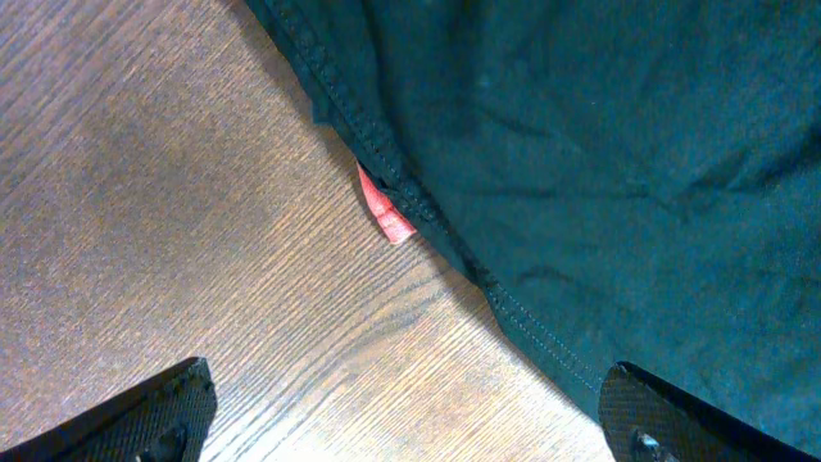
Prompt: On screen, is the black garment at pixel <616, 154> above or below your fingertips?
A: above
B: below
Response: A

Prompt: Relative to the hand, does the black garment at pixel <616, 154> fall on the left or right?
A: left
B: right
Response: B

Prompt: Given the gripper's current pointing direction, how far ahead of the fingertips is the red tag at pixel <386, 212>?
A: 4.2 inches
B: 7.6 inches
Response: A

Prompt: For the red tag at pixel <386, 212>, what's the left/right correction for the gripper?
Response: left 0.4 inches

